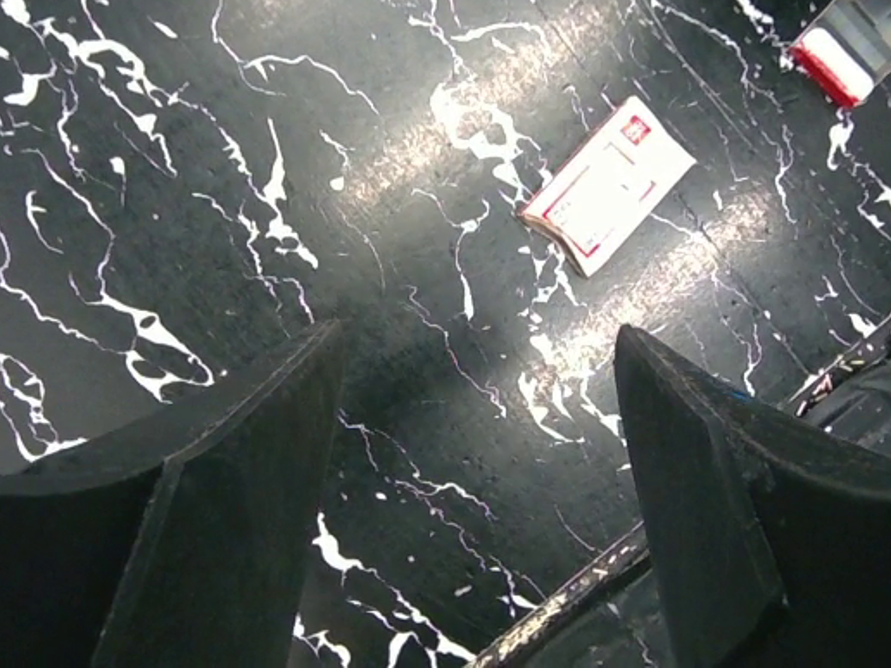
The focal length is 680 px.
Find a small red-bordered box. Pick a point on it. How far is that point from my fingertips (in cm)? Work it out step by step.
Where the fingertips would meet: at (477, 342), depth ≈ 14.9 cm
Small red-bordered box: at (627, 166), depth ≈ 28.0 cm
Ahead = object depth - fingertip depth = 28.0 - 14.9 = 13.1 cm
Right of the fingertips ≈ 6.0 cm
Down from the fingertips ≈ -5.7 cm
Total distance = sqrt(ahead^2 + right^2 + down^2) = sqrt(13.1^2 + 6.0^2 + (-5.7)^2) = 15.5 cm
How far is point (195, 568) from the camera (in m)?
0.076
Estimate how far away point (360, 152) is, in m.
0.285
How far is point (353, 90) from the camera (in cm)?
28.5
